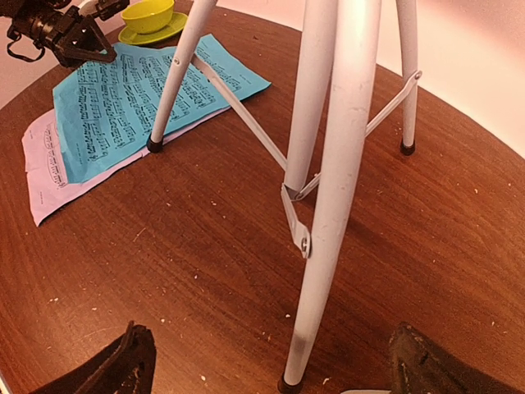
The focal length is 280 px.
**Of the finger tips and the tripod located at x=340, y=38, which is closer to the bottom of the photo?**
The finger tips

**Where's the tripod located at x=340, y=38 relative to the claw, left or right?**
Right

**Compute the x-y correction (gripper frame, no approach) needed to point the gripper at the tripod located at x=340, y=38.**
Right 19 mm / up 100 mm

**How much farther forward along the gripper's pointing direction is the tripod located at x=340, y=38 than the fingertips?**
About 19 mm

